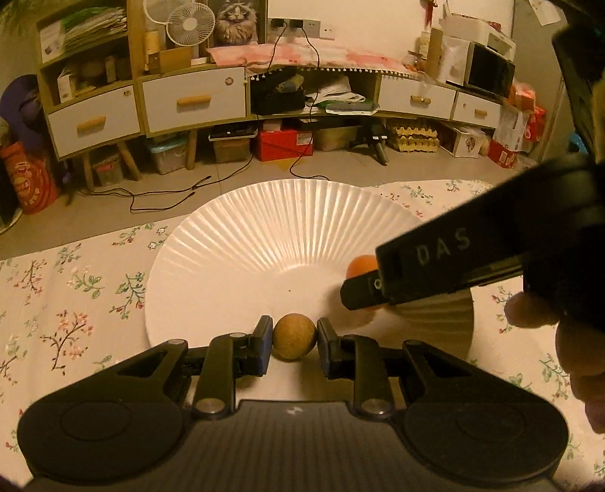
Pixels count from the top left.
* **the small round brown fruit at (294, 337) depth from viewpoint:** 132mm
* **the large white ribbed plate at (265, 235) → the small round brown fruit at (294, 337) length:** 108mm
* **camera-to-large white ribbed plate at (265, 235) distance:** 221mm
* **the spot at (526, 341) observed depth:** 166mm
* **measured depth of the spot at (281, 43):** 863mm
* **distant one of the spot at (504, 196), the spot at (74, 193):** the spot at (74, 193)
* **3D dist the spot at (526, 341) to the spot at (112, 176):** 1249mm
